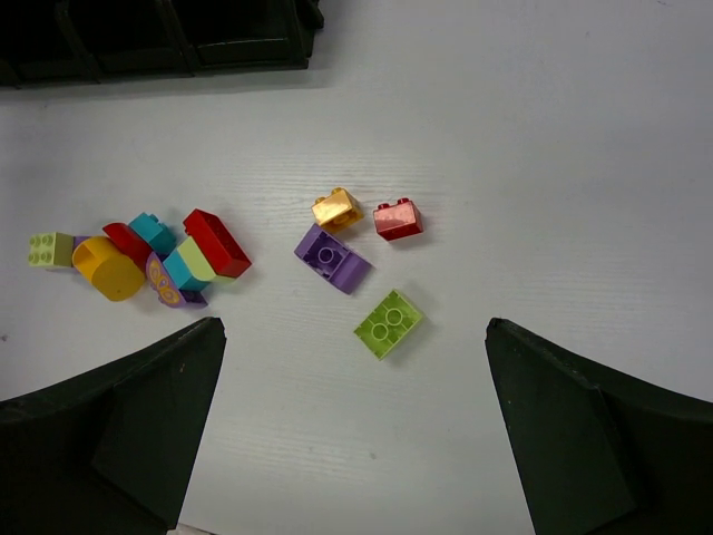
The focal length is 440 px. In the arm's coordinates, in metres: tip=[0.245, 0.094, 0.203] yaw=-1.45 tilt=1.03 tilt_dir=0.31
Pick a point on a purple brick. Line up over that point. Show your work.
Purple brick: at (332, 261)
Spot straight below the gripper: (436, 328)
Offset right in the picture: about -0.080 m
Offset up in the picture: about 0.054 m
Picture right, in the arm's axes = (cos(yaw), sin(yaw)) = (cos(-1.45), sin(-1.45)) = (0.121, -0.993)
Picture up, in the arm's axes = (-sin(yaw), cos(yaw)) = (0.993, 0.121)
Move = offset right * picture right + offset up * picture up = -0.080 * (0.121, -0.993) + 0.054 * (0.993, 0.121) = (0.044, 0.086) m
Target = tip + move = (0.245, 0.094) + (0.044, 0.086) = (0.289, 0.180) m
Distance to move = sqrt(0.044^2 + 0.086^2) = 0.097 m
Lined up already (within 0.02 m)? 0.097 >= 0.02, so no
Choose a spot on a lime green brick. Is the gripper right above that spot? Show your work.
Lime green brick: at (392, 320)
Spot straight below the gripper: (436, 328)
Offset right in the picture: about -0.032 m
Offset up in the picture: about 0.006 m
Picture right, in the arm's axes = (cos(yaw), sin(yaw)) = (cos(-1.45), sin(-1.45)) = (0.121, -0.993)
Picture up, in the arm's axes = (-sin(yaw), cos(yaw)) = (0.993, 0.121)
Move = offset right * picture right + offset up * picture up = -0.032 * (0.121, -0.993) + 0.006 * (0.993, 0.121) = (0.002, 0.033) m
Target = tip + move = (0.245, 0.094) + (0.002, 0.033) = (0.247, 0.127) m
Distance to move = sqrt(0.002^2 + 0.033^2) = 0.033 m
Lined up (within 0.02 m)? 0.033 >= 0.02, so no
